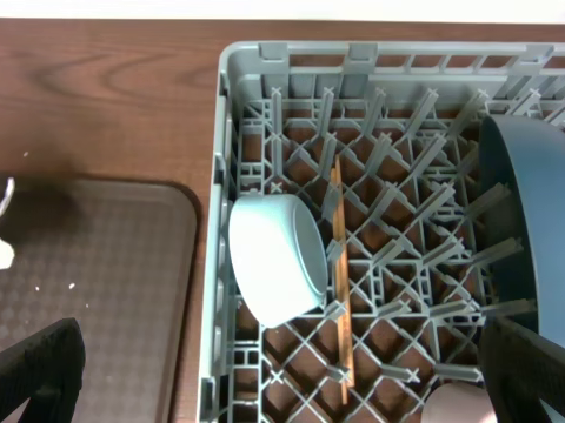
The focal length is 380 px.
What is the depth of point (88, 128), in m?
0.47
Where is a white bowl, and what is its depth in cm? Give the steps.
Pixel: (279, 263)
Edge pixels: (260, 195), (295, 316)
Size in pixels = √((295 - 260)² + (316 - 195)²) = 126 px
Real size ≈ 10.2 cm
Depth = focal length × real size / size in pixels = 380 × 10.2 / 126 = 30.8 cm
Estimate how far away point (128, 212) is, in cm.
43.3
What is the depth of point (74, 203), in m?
0.44
